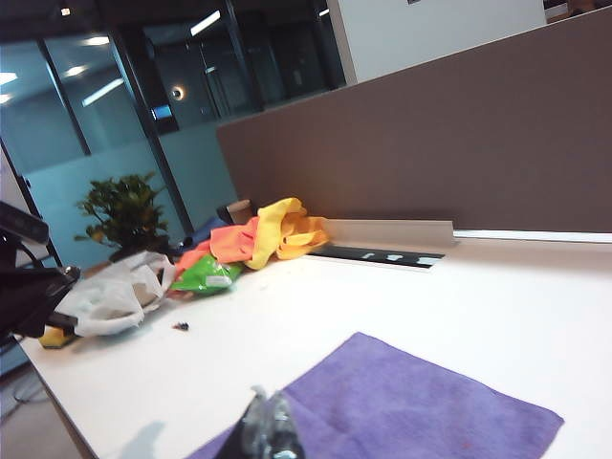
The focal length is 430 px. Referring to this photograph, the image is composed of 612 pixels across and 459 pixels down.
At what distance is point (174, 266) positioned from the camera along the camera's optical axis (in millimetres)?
1021

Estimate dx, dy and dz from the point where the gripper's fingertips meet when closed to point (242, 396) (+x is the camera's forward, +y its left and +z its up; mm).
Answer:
(486, 83, -187)

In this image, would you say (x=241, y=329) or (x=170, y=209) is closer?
(x=241, y=329)

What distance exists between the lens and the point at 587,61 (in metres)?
0.592

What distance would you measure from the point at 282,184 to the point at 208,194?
2.863 metres

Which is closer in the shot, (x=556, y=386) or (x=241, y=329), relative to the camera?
(x=556, y=386)

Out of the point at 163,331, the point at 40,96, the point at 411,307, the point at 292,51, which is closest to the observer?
the point at 411,307

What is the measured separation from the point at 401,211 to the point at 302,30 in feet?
11.966

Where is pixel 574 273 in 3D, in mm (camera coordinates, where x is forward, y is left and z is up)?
(636, -382, -67)

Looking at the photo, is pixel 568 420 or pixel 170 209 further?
pixel 170 209

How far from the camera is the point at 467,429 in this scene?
424mm

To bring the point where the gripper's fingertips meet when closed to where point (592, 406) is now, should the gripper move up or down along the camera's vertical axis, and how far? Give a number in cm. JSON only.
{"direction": "down", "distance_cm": 13.0}

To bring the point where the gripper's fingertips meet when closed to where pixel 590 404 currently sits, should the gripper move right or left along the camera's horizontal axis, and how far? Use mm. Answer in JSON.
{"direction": "right", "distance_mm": 272}

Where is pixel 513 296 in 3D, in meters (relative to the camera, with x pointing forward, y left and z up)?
(0.625, -0.290, -0.098)

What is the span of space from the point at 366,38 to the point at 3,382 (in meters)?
2.740

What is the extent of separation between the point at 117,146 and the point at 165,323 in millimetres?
3002

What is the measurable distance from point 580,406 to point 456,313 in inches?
8.82

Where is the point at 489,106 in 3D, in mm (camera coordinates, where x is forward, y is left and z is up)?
(712, -289, 198)

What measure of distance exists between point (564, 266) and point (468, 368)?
27.6 centimetres

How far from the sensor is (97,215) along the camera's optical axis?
1.092 meters

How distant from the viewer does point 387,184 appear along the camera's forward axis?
3.051 feet

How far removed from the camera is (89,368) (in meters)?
0.795

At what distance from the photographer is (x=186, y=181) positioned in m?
3.776

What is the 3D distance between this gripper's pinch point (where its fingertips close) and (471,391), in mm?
439

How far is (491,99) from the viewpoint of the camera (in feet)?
2.312

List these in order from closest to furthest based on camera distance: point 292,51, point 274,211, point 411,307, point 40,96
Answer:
point 411,307 < point 274,211 < point 40,96 < point 292,51

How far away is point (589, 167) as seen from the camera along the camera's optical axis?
0.647m
